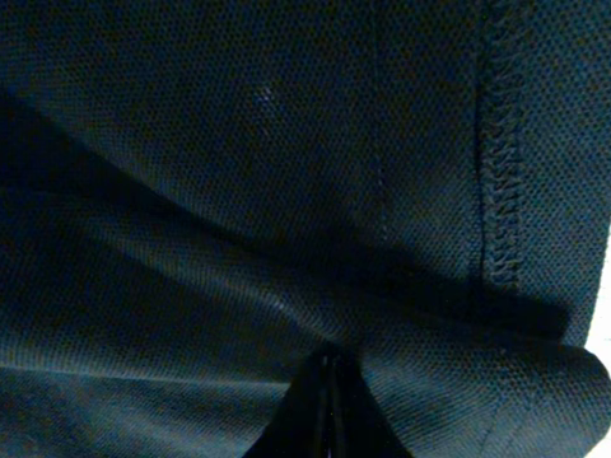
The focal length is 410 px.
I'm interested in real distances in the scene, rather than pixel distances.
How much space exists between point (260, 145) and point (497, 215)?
0.144 ft

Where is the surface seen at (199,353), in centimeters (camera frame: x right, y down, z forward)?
(-2.5, 2.9, 9.8)

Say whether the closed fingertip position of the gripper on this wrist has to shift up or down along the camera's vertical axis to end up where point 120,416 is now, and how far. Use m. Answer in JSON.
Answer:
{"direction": "down", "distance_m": 0.021}

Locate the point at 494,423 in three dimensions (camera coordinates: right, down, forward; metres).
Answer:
(0.040, 0.042, 0.086)

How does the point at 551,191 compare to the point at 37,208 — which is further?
the point at 37,208

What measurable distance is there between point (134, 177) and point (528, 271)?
7.9 centimetres

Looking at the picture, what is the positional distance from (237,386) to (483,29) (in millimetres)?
93

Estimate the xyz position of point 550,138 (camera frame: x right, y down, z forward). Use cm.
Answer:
(3.9, -1.5, 6.3)

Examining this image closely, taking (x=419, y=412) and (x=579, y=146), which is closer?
(x=579, y=146)

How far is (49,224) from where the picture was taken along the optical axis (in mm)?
92

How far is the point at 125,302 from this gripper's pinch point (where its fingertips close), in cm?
5.0

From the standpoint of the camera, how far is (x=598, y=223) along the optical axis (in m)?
0.07

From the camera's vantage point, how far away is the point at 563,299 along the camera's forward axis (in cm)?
7.6

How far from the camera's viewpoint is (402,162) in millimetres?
71

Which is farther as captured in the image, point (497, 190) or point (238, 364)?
point (238, 364)

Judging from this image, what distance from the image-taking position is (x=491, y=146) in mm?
66

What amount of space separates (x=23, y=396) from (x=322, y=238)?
118mm

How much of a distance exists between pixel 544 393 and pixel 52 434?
149 millimetres

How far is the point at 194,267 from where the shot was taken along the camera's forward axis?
8.8cm

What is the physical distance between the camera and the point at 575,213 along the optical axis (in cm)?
6.8

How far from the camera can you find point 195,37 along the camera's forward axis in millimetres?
69

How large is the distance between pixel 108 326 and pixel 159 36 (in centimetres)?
6.4

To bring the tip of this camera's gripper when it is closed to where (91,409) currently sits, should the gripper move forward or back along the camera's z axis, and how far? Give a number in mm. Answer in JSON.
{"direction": "forward", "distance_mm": 33}

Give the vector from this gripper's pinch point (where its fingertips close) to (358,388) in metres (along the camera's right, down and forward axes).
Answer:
(0.004, -0.006, -0.021)

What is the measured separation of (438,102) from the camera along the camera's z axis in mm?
65
